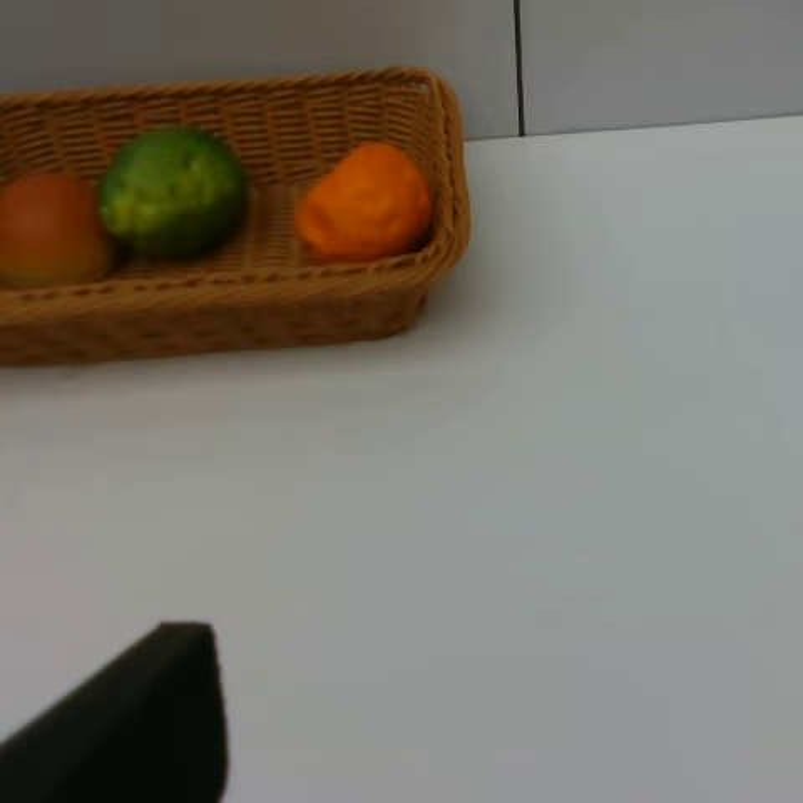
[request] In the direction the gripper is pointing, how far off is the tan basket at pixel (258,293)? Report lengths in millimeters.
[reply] 372 millimeters
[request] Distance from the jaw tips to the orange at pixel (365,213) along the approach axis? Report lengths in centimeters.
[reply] 41.4 centimeters
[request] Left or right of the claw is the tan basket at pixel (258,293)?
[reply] left
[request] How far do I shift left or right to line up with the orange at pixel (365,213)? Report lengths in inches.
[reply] left: 3.4 inches
